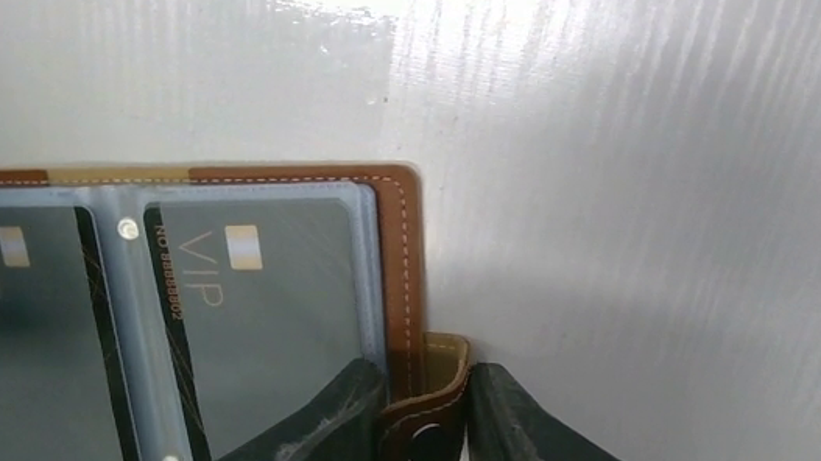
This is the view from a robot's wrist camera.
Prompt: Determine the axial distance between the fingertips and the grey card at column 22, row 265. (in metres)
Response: roughly 0.034 m

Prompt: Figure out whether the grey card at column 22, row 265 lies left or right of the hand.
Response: left

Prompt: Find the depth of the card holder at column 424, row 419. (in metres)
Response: roughly 0.125 m

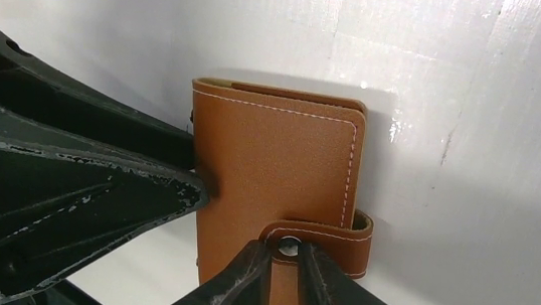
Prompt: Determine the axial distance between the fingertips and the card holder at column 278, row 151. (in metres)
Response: roughly 0.027 m

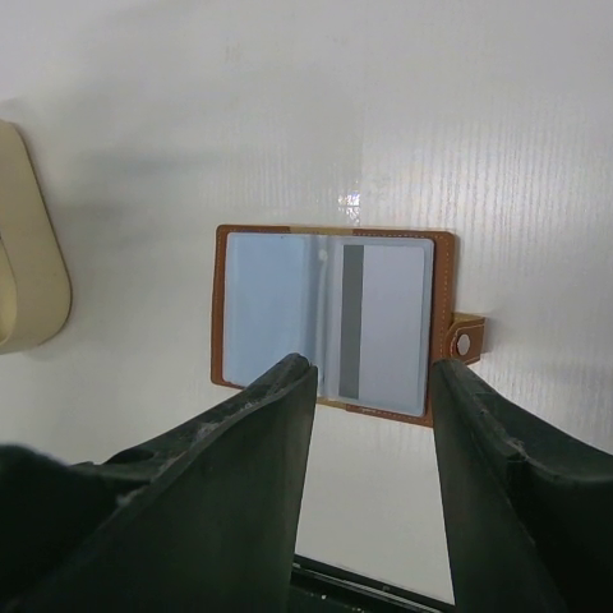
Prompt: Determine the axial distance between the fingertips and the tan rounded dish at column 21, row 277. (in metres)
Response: roughly 0.153 m

